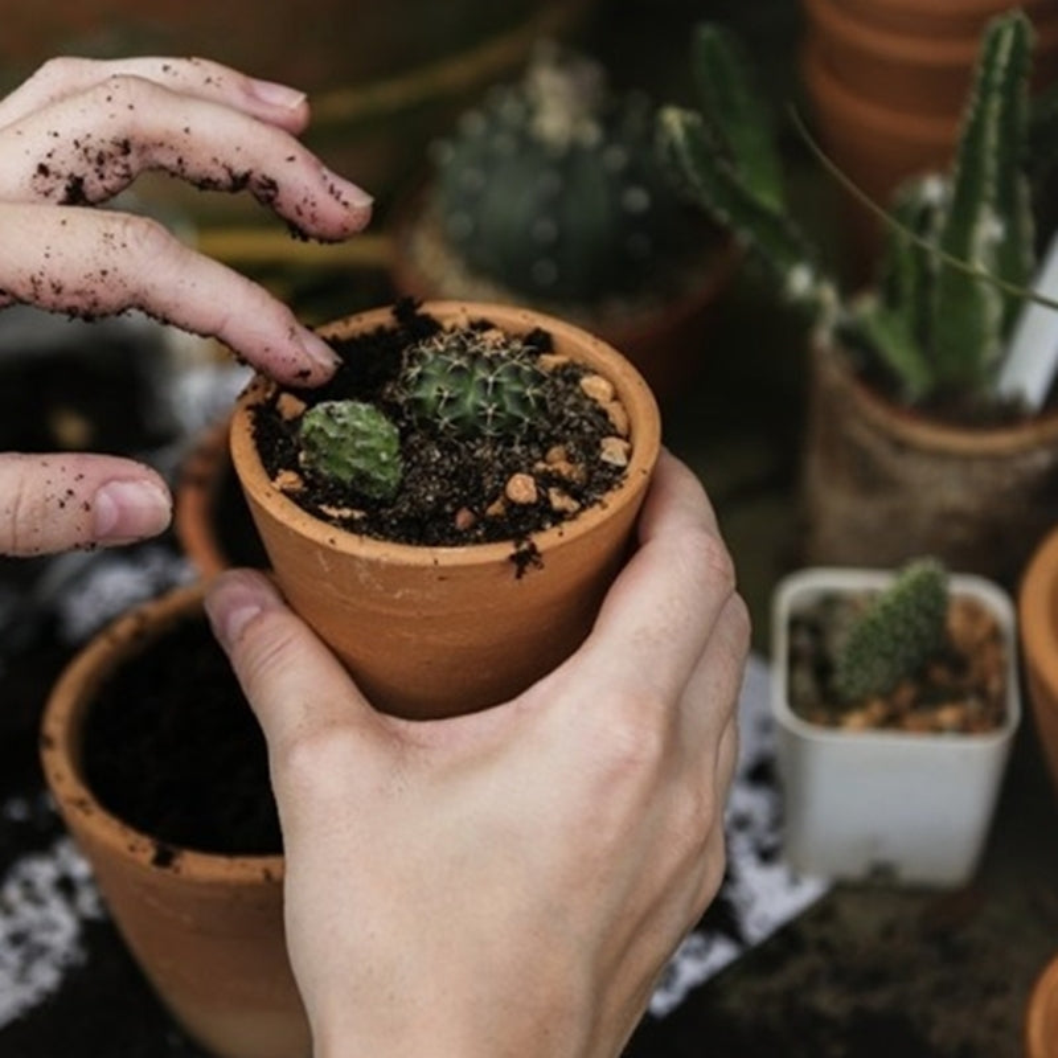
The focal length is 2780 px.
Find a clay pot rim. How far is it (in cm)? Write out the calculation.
Pixel: (492, 550)
Edges: (246, 483), (655, 407)
Span in pixels = sqrt((655 - 246)^2 + (483 - 407)^2) = 416 px
True span ≈ 8.0 cm
Depth = focal length * true span / span in pixels = 2780 * 8.0 / 416 = 53.5 cm
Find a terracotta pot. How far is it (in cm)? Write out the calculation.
Pixel: (454, 591)
Edges: (319, 631), (656, 456)
Span in pixels = sqrt((656 - 319)^2 + (631 - 456)^2) = 380 px
True span ≈ 7.2 cm
Depth = focal length * true span / span in pixels = 2780 * 7.2 / 380 = 52.7 cm
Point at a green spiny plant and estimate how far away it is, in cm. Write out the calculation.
Pixel: (925, 229)
Edges: (665, 107), (1022, 295)
Span in pixels = sqrt((1022 - 665)^2 + (295 - 107)^2) = 403 px
True span ≈ 10.3 cm
Depth = focal length * true span / span in pixels = 2780 * 10.3 / 403 = 71.1 cm
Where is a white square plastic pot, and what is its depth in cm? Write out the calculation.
Pixel: (885, 769)
Edges: (845, 570), (909, 882)
Span in pixels = sqrt((909 - 845)^2 + (882 - 570)^2) = 318 px
True span ≈ 7.8 cm
Depth = focal length * true span / span in pixels = 2780 * 7.8 / 318 = 68.2 cm
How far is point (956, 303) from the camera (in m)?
0.710
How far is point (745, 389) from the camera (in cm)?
87.8
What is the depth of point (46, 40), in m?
0.879
